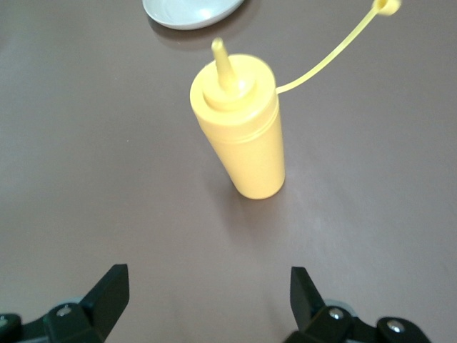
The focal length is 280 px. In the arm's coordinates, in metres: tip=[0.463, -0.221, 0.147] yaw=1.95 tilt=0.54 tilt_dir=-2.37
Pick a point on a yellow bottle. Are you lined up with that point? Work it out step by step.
Yellow bottle: at (233, 96)
Where the gripper would land: (250, 276)
Offset right in the picture ≈ 0.021 m (as if seen from straight overhead; perspective puts the point's pixel left of the landing spot)
Offset up in the picture ≈ 0.106 m
Picture right, in the arm's axes = (cos(yaw), sin(yaw)) = (cos(1.95), sin(1.95)) = (-0.370, 0.929)
Picture up, in the arm's axes = (-sin(yaw), cos(yaw)) = (-0.929, -0.370)
Move = offset right × picture right + offset up × picture up = 0.021 × (-0.370, 0.929) + 0.106 × (-0.929, -0.370) = (-0.106, -0.020) m
New position = tip + move = (0.463, -0.221) + (-0.106, -0.020) = (0.357, -0.241) m
Distance to move = √((-0.106)² + (-0.020)²) = 0.108 m
Lined up (within 0.02 m)? 0.108 ≥ 0.02, so no
